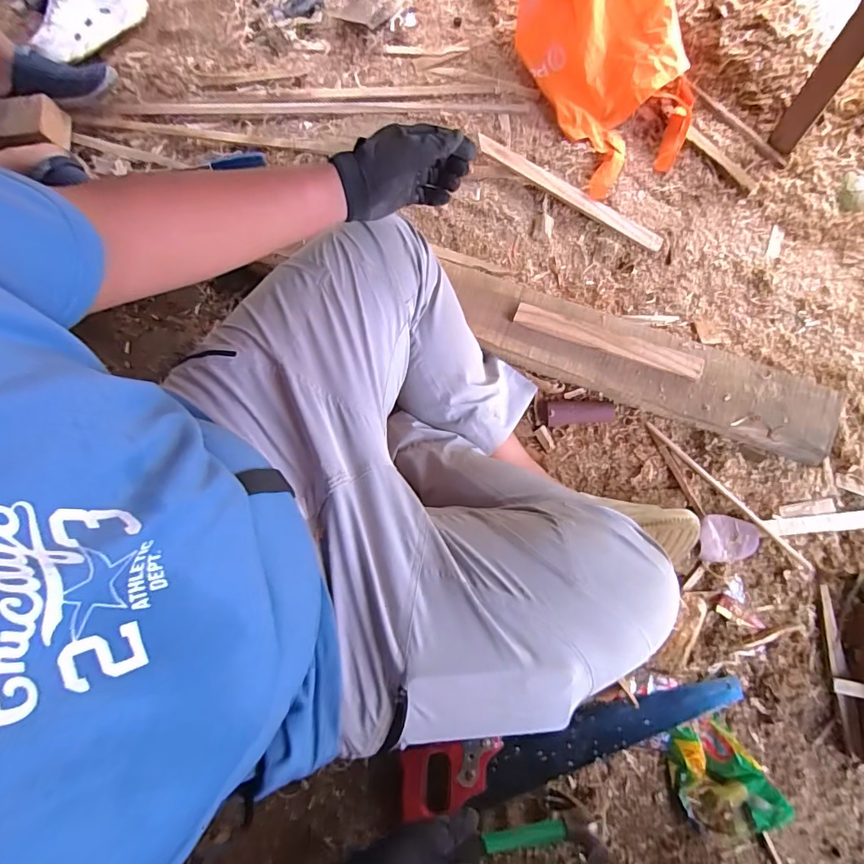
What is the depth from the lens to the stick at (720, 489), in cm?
69.3
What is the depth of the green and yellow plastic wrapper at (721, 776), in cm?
58.5
